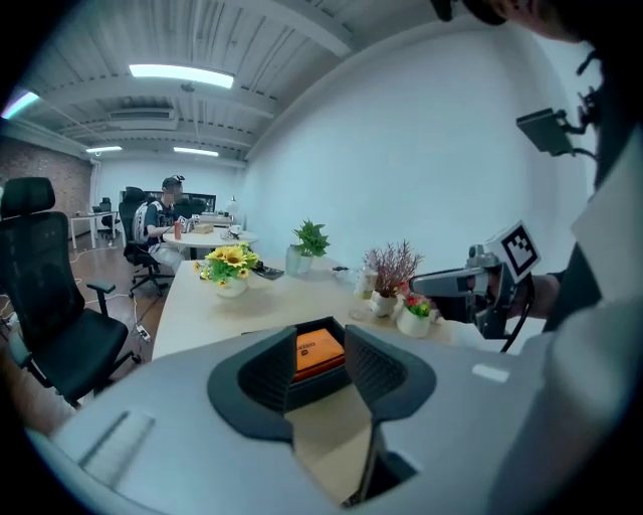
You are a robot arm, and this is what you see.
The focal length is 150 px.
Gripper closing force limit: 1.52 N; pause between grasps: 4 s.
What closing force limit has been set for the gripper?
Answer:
The gripper's closing force limit is 1.52 N.
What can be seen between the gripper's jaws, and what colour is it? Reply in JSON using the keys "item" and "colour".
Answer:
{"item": "box-like object with a dark edge", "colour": "orange"}
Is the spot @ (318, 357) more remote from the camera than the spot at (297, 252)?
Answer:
no
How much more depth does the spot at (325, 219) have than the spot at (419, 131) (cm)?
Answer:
70.5 cm
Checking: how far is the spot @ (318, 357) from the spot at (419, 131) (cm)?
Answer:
117.9 cm
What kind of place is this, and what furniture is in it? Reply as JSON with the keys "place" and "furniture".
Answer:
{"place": "office-like room", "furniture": ["tables", "office chairs"]}
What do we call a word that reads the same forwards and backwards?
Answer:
A word that reads the same in both directions is called a palindrome.
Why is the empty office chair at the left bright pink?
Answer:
It isn't pink; it's black.
